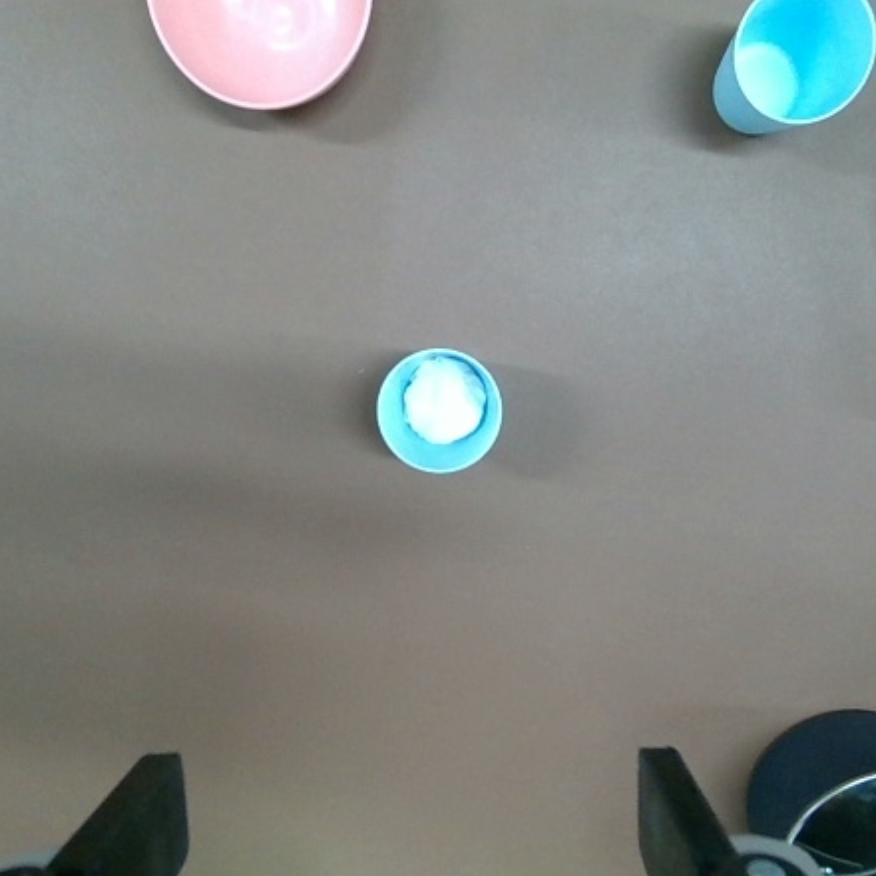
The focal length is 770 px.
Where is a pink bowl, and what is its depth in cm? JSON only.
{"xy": [257, 52], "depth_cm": 49.5}
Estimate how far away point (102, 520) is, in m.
0.588
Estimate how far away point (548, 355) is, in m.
0.545
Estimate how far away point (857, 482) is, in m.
0.556
